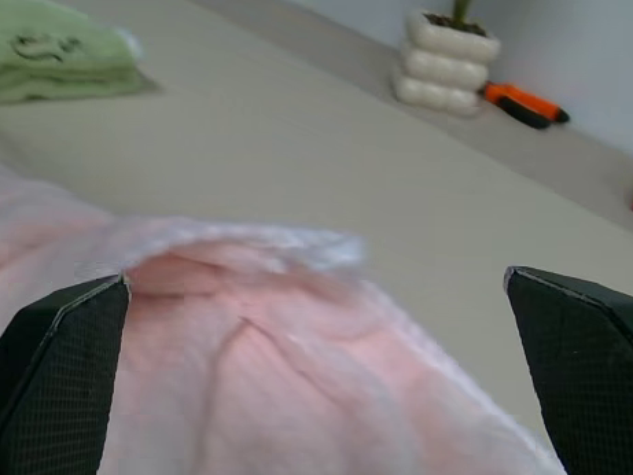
From the lens, the point at x=559, y=332 is about 9 centimetres away.
Measured in 3D, the distance from the point at x=2, y=188 to the point at x=217, y=358 is 15 centimetres.
Looking at the point at x=424, y=448 and the point at x=2, y=188, the camera sits closer to the point at x=424, y=448.
Relative to the camera, the point at x=541, y=369 sits at a depth of 9 centimetres.
The Euclidean distance from the point at x=424, y=448 to the point at x=581, y=427 measures 15 centimetres.
Of the point at x=581, y=427 and the point at x=313, y=438, the one nearer the lens is the point at x=581, y=427.
